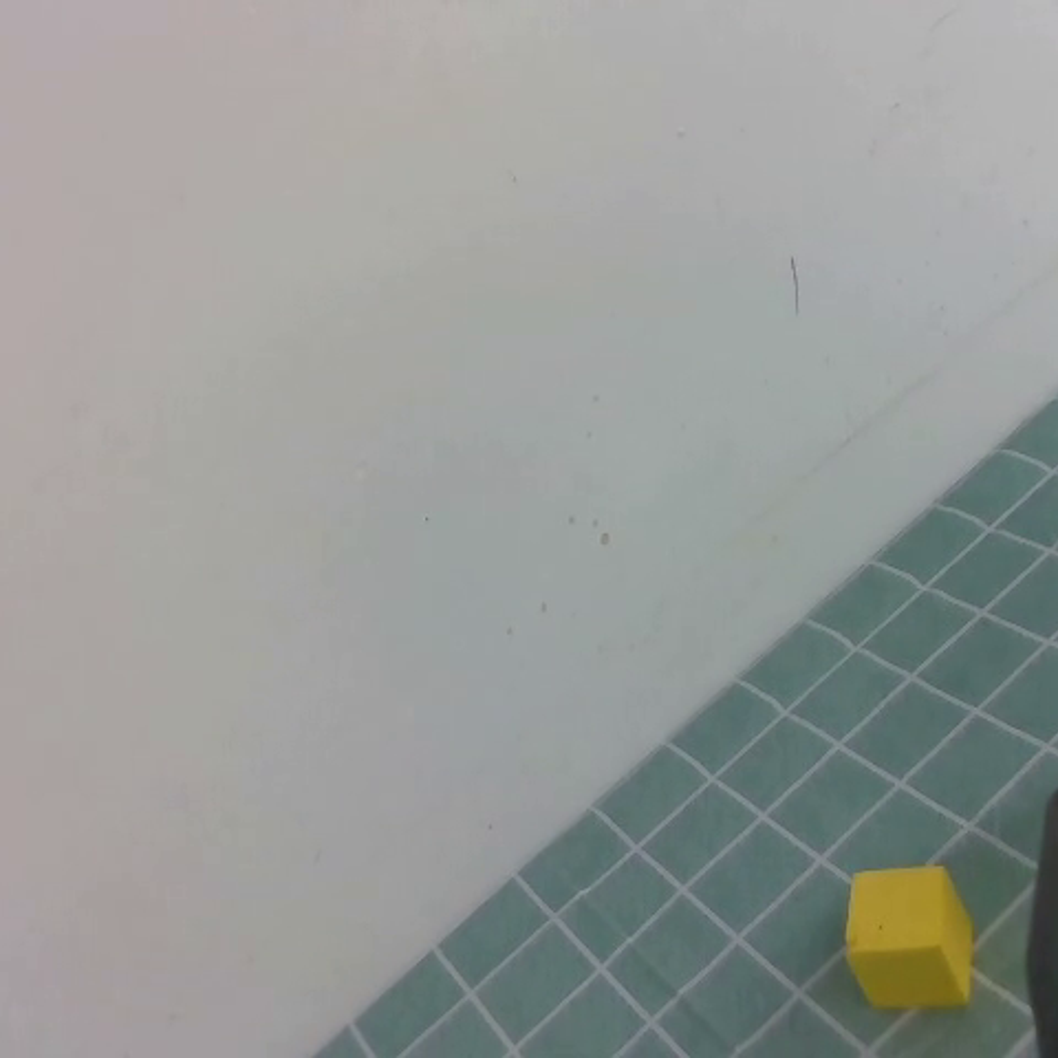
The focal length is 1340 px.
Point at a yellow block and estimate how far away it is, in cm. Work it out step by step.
Pixel: (907, 920)
Endpoints: (909, 869), (909, 1006)
Apparent size = 1006 - 869 = 137 px
Actual size ≈ 4.9 cm
Distance from the camera = focal length * actual size / apparent size = 1340 * 4.9 / 137 = 47.9 cm
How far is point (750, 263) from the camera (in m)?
0.63
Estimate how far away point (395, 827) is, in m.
0.61
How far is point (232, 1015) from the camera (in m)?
0.59
